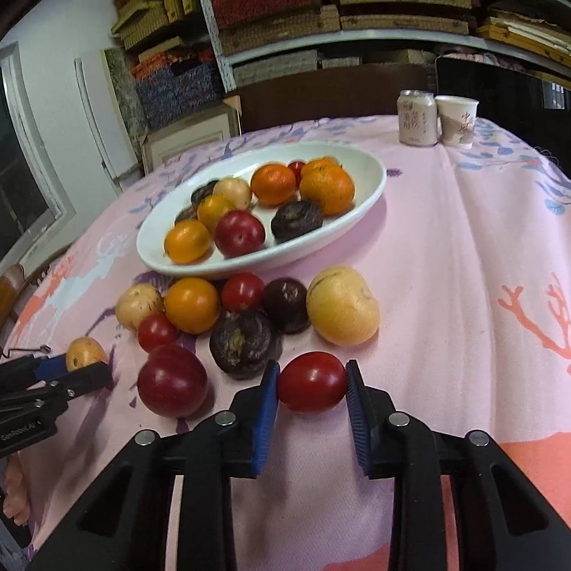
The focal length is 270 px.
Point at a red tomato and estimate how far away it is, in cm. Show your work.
Pixel: (312, 381)
Edge pixels: (310, 352), (312, 412)
Apparent size = √((312 − 310)² + (412 − 352)²) = 60 px
True size ≈ 2.6 cm
Distance = focal length × true size ÷ apparent size = 270 × 2.6 ÷ 60 = 11.7 cm
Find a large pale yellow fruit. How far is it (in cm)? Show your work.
Pixel: (341, 306)
Edge pixels: (320, 272), (362, 342)
Apparent size = √((362 − 320)² + (342 − 272)²) = 82 px
True size ≈ 4.1 cm
Distance = focal length × true size ÷ apparent size = 270 × 4.1 ÷ 82 = 13.5 cm
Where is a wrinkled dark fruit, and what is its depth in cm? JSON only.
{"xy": [244, 340], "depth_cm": 14.2}
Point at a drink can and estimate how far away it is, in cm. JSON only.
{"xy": [415, 106], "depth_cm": 30.7}
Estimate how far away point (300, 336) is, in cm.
16.2
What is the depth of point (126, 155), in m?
1.09
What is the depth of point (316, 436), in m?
0.12
